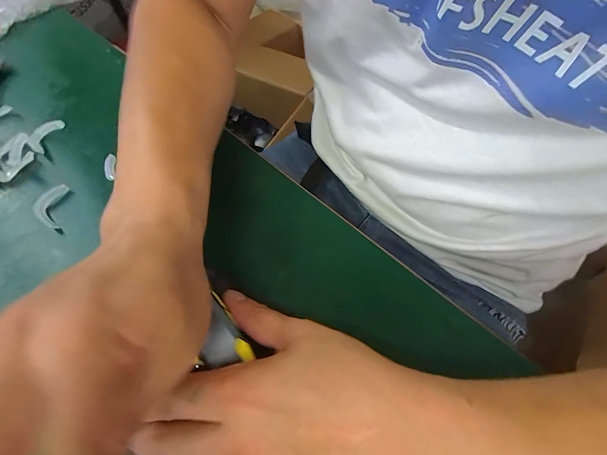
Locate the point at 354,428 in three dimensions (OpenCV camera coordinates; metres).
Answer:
(0.024, 0.097, 0.158)

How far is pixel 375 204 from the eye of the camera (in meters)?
0.342

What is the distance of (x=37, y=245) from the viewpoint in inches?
10.96

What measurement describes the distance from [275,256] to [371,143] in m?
0.135

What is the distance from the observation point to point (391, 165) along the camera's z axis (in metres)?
0.286

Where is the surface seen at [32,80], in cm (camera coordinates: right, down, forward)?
(-32.7, -17.7, 39.3)

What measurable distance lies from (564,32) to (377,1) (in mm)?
110

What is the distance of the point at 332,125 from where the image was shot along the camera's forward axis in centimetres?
35.2

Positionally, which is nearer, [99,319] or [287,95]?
[99,319]

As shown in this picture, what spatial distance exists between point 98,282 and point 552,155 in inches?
10.00

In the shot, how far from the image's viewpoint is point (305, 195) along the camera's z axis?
0.303 metres

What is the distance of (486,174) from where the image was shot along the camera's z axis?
23.2 centimetres

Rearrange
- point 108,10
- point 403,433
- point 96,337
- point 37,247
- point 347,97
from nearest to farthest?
point 96,337 → point 403,433 → point 37,247 → point 347,97 → point 108,10

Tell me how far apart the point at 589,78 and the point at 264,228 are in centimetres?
22.5

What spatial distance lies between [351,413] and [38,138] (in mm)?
392

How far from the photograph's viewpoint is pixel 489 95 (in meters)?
0.210

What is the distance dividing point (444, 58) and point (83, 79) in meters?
0.403

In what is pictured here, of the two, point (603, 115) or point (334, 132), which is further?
point (334, 132)

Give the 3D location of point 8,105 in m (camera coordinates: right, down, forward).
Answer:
(-0.328, -0.136, 0.363)

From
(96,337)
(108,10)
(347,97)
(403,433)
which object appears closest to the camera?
(96,337)

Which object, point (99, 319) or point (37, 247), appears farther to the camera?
point (37, 247)

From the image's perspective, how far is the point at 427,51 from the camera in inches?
8.52

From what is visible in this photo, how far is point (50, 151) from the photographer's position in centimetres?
33.1
